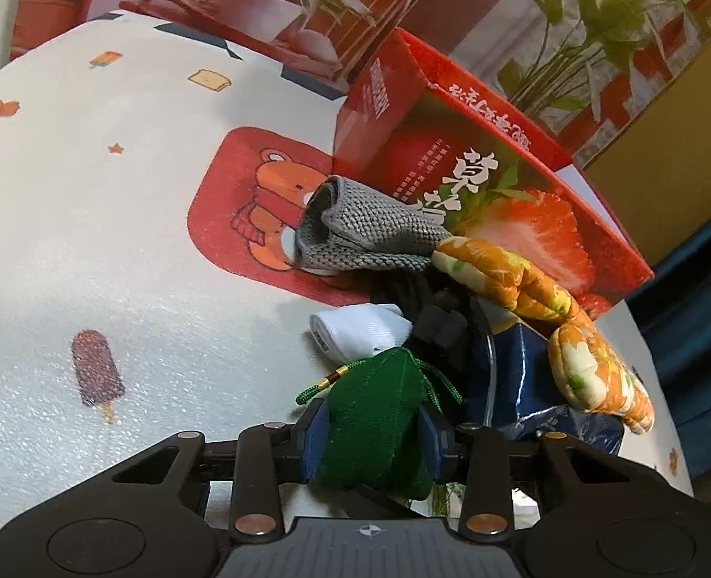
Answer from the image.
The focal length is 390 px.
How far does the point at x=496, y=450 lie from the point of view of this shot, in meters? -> 0.084 m
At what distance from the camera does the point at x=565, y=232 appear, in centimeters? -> 27.4 cm
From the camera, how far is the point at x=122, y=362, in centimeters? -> 14.2 cm
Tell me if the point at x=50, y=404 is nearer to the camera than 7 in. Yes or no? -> Yes
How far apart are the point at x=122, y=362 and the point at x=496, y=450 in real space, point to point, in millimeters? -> 145 mm
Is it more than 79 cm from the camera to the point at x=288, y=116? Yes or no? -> No
